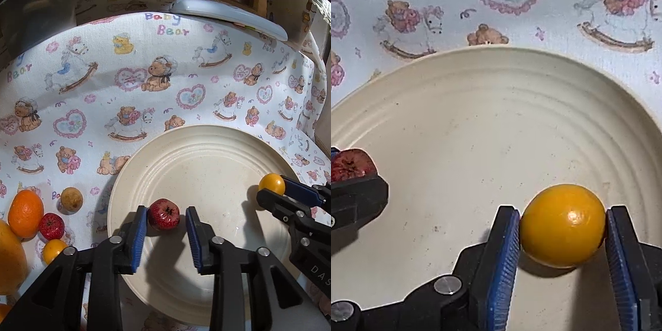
<question>Taking depth into account, what's the distance between the plate seen at (468, 91) and the small yellow-orange fruit seen at (563, 225)? Round it.</question>
<answer>11 cm.</answer>
<question>Where along the depth axis is the small yellow-orange fruit seen at (563, 225), counting from the camera? Round it.</question>
<answer>11 cm.</answer>
<question>What's the depth of point (467, 159) in this frame? Round it.</question>
<answer>17 cm.</answer>
<question>Along the viewing direction, how far away is point (400, 244)? Round it.</question>
<answer>15 cm.</answer>
<question>Taking 30 cm as the threshold, is point (502, 34) beyond it from the camera?</question>
<answer>No.</answer>
<question>Give the 3D distance separating point (551, 69) and point (613, 144). Round it.</question>
<answer>5 cm.</answer>
<question>From this vantage point, how far off is the plate seen at (468, 91)? Round it.</question>
<answer>19 cm.</answer>
